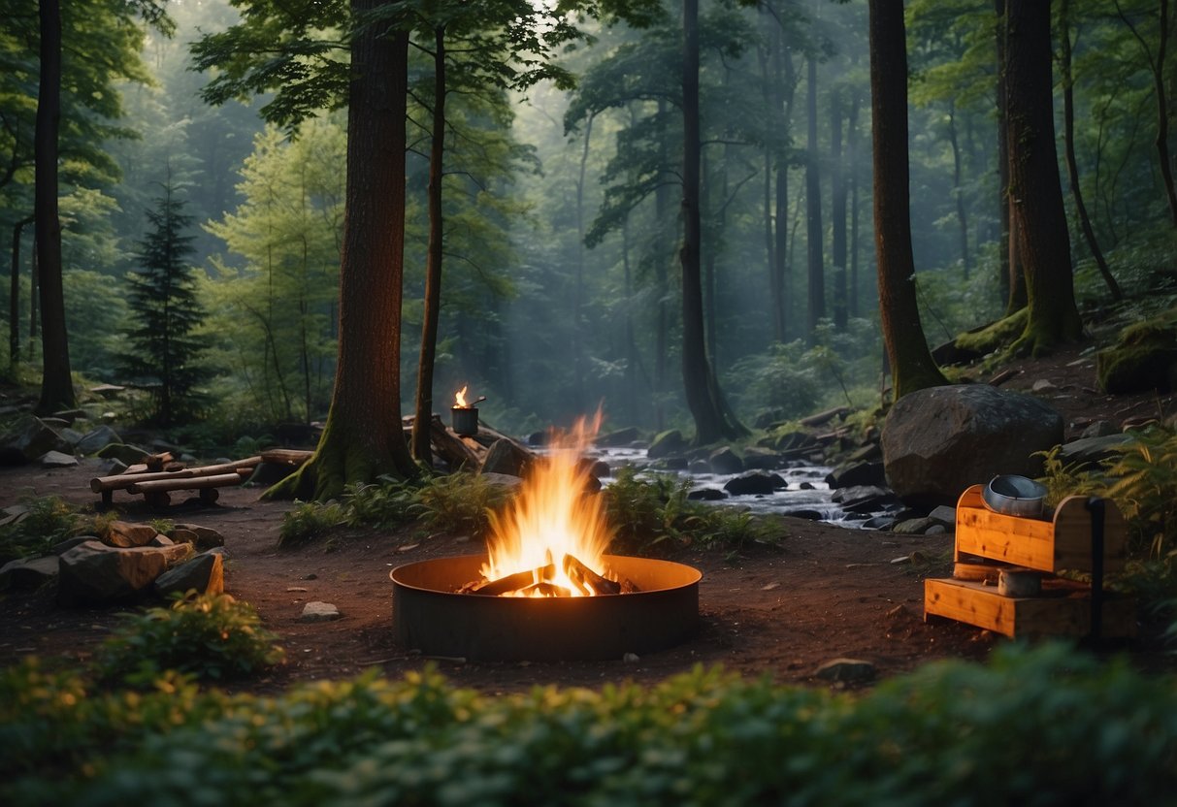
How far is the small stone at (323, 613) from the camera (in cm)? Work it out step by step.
Endpoints: (299, 615), (341, 613)
Actual span ≈ 27.8 cm
Span in the image = sqrt((341 - 299)^2 + (615 - 613)^2) = 42 px
Focal length ≈ 960 px
Depth = focal length * actual span / span in the image = 960 * 27.8 / 42 = 635.4 cm
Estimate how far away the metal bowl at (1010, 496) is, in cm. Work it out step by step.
Endpoints: (982, 490), (1045, 499)
Actual span ≈ 35.4 cm
Span in the image = sqrt((1045 - 982)^2 + (499 - 490)^2) = 64 px
Depth = focal length * actual span / span in the image = 960 * 35.4 / 64 = 531.0 cm
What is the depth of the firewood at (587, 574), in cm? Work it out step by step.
Endpoints: (562, 559), (620, 592)
Actual span ≈ 41.3 cm
Span in the image = sqrt((620 - 562)^2 + (592 - 559)^2) = 67 px
Depth = focal length * actual span / span in the image = 960 * 41.3 / 67 = 591.8 cm
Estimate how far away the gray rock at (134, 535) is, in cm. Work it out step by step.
Endpoints: (105, 532), (156, 538)
Actual span ≈ 37.9 cm
Span in the image = sqrt((156 - 105)^2 + (538 - 532)^2) = 51 px
Depth = focal length * actual span / span in the image = 960 * 37.9 / 51 = 713.4 cm
